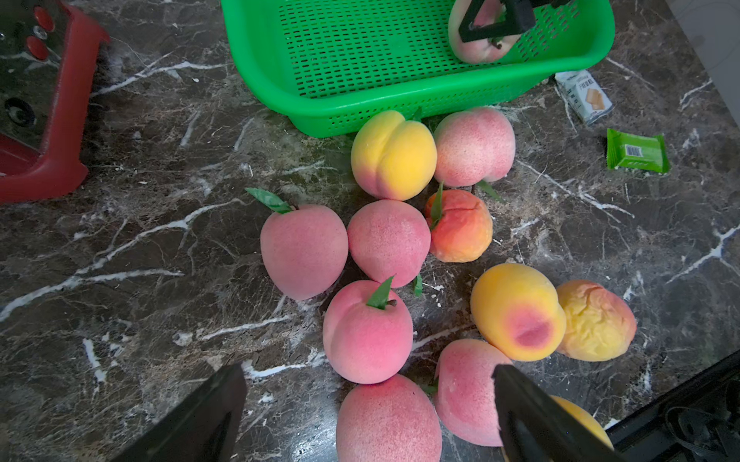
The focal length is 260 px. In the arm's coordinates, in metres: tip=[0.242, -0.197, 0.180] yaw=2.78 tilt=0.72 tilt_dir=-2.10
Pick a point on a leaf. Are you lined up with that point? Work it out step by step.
Leaf: at (278, 206)
Where the gripper would land, going straight down: (347, 335)
Gap right in the image ≈ -0.059 m
Gap up in the image ≈ 0.096 m
Image right, in the arm's axes = (cos(yaw), sin(yaw)) = (cos(2.78), sin(2.78)) = (-0.935, 0.354)
Image up, in the arm's axes = (-sin(yaw), cos(yaw)) = (-0.354, -0.935)
Move = gap right * image right + gap up * image up = -0.059 * (-0.935, 0.354) + 0.096 * (-0.354, -0.935) = (0.021, -0.111) m
New position = tip + move = (0.242, -0.197) + (0.021, -0.111) = (0.263, -0.308) m
Length of the move = sqrt(0.021^2 + (-0.111)^2) = 0.113 m
Lined up (within 0.02 m)? 0.113 >= 0.02, so no
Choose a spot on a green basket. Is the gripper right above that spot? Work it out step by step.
Green basket: at (335, 61)
Where the gripper would land, going straight down: (347, 335)
Gap right in the image ≈ -0.015 m
Gap up in the image ≈ 0.288 m
Image right, in the arm's axes = (cos(yaw), sin(yaw)) = (cos(2.78), sin(2.78)) = (-0.935, 0.354)
Image up, in the arm's axes = (-sin(yaw), cos(yaw)) = (-0.354, -0.935)
Move = gap right * image right + gap up * image up = -0.015 * (-0.935, 0.354) + 0.288 * (-0.354, -0.935) = (-0.088, -0.275) m
New position = tip + move = (0.242, -0.197) + (-0.088, -0.275) = (0.154, -0.472) m
Length of the move = sqrt((-0.088)^2 + (-0.275)^2) = 0.289 m
Lined up (within 0.02 m)? 0.289 >= 0.02, so no
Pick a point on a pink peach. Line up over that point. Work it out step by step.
Pink peach: at (386, 420)
Where the gripper would land, going straight down: (347, 335)
Gap right in the image ≈ 0.030 m
Gap up in the image ≈ -0.056 m
Image right, in the arm's axes = (cos(yaw), sin(yaw)) = (cos(2.78), sin(2.78)) = (-0.935, 0.354)
Image up, in the arm's axes = (-sin(yaw), cos(yaw)) = (-0.354, -0.935)
Move = gap right * image right + gap up * image up = 0.030 * (-0.935, 0.354) + (-0.056) * (-0.354, -0.935) = (-0.008, 0.063) m
New position = tip + move = (0.242, -0.197) + (-0.008, 0.063) = (0.234, -0.134) m
Length of the move = sqrt((-0.008)^2 + 0.063^2) = 0.064 m
Lined up to begin with (within 0.02 m)? 0.064 >= 0.02, so no
